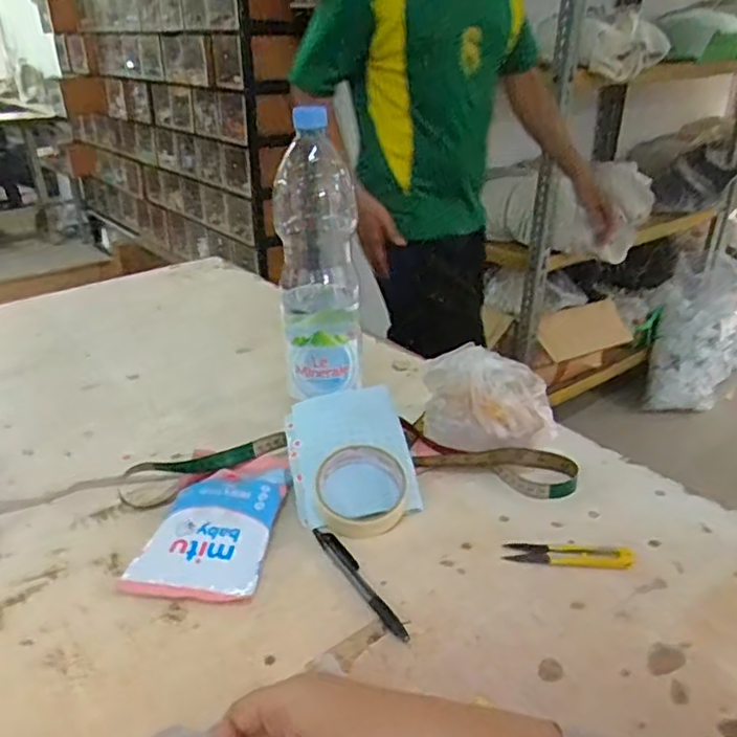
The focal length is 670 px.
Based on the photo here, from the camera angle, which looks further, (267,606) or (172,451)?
(172,451)

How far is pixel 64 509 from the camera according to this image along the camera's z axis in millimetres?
632

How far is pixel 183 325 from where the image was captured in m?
1.023

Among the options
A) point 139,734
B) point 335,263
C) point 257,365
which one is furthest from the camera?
point 257,365

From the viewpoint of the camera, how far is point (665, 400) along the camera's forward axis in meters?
2.051

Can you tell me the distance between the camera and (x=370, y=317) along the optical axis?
5.017 feet

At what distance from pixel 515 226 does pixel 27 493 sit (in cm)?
144.2

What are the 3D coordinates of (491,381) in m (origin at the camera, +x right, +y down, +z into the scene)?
(0.125, 0.013, 0.678)

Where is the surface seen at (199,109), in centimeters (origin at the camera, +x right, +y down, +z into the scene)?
(-61.1, -93.6, 240.6)

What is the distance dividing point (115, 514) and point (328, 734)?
0.392 meters

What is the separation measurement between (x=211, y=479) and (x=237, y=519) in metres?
0.066

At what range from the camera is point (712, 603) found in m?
0.517

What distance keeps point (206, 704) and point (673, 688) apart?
31.3 centimetres

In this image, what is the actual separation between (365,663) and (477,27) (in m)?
1.155

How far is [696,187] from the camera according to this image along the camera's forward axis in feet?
6.726

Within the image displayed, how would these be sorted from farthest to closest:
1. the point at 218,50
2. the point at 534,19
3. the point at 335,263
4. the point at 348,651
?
1. the point at 218,50
2. the point at 534,19
3. the point at 335,263
4. the point at 348,651

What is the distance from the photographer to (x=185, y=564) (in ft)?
1.801

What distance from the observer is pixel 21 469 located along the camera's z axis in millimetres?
684

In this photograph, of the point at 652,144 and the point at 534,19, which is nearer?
the point at 534,19

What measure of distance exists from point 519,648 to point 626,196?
174.5 cm

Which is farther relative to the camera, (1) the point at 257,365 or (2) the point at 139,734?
(1) the point at 257,365

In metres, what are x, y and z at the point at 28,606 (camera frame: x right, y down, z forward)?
(-0.269, 0.188, 0.527)

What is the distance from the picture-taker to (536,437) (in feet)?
2.184
